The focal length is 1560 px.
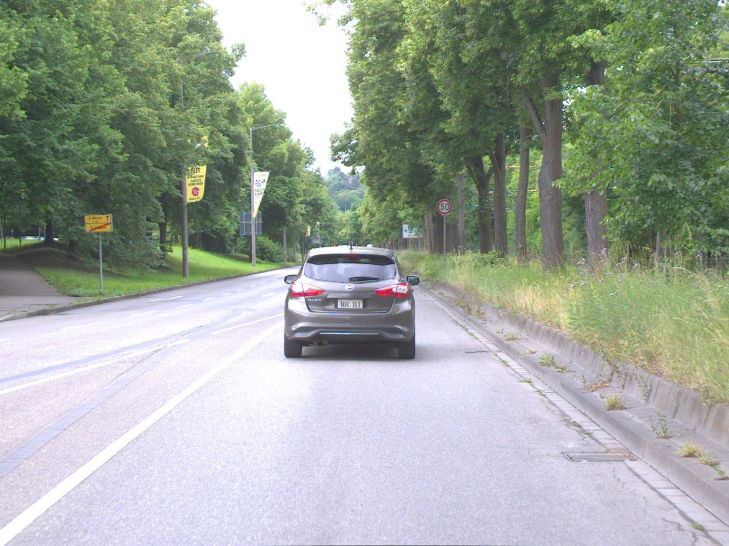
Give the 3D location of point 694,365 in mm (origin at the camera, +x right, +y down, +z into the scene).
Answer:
(2653, 740, 12532)

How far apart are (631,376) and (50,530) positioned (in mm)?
7452

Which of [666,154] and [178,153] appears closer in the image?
[666,154]

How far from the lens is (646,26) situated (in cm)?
2386

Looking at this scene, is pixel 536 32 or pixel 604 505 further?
pixel 536 32

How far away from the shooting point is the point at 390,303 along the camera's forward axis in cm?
1994

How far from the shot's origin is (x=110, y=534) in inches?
333

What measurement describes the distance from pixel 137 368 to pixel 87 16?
37.8 metres

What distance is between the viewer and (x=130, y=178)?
66.0 meters

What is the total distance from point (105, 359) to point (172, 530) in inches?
495

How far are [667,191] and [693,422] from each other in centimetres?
1113

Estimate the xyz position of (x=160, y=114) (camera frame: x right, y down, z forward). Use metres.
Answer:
(-8.46, -6.53, 64.80)

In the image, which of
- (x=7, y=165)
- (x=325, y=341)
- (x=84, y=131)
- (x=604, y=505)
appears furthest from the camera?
(x=7, y=165)

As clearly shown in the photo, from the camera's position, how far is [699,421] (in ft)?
38.5

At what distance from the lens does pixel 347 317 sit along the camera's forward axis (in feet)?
65.0

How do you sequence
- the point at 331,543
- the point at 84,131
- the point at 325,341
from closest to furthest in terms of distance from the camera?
1. the point at 331,543
2. the point at 325,341
3. the point at 84,131

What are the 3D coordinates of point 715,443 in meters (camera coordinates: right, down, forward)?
(2.45, 1.19, 10.88)

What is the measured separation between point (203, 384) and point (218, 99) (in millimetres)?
55532

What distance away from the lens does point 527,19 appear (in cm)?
3185

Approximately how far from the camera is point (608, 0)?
27.7 metres

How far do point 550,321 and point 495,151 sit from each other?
29.3 m

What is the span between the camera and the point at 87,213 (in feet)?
216

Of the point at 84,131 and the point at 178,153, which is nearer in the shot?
the point at 84,131
